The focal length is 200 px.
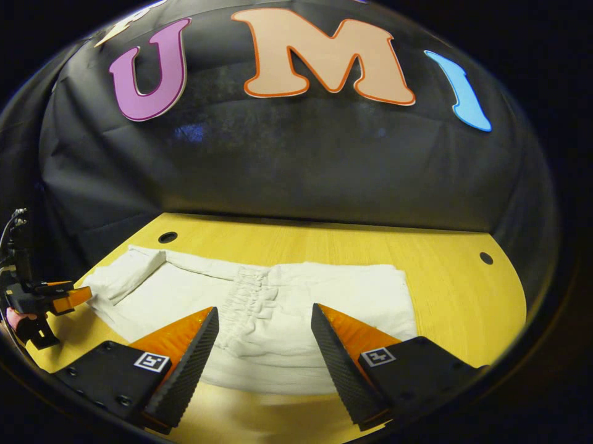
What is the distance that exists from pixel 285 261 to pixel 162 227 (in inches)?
16.95

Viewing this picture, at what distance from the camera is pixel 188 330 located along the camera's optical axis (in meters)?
0.092

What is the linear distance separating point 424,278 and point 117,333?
58.1 cm

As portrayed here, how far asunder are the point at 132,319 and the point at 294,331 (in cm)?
26.4

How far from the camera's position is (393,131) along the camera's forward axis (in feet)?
1.158

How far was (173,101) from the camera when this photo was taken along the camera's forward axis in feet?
0.992

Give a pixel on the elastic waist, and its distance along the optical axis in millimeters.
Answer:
(246,296), 249 millimeters

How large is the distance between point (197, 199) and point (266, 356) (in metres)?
0.481

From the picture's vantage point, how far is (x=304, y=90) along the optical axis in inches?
12.25

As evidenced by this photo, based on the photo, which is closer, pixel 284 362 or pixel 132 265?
pixel 284 362

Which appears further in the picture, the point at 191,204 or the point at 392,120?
the point at 191,204

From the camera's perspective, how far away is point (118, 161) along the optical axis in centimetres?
40.4

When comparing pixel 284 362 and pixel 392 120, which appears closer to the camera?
pixel 284 362

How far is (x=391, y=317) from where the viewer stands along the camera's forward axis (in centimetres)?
22.5

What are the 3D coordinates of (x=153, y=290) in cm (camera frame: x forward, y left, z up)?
(26.8, 25.4, -14.4)

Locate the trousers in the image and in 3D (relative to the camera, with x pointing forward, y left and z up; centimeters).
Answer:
(298, 308), at (25.0, -0.7, -13.6)

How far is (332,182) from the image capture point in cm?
44.3

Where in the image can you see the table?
[446, 290]

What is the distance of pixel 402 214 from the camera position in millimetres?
470

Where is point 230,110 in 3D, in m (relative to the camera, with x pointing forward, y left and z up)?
(0.339, 0.127, 0.273)
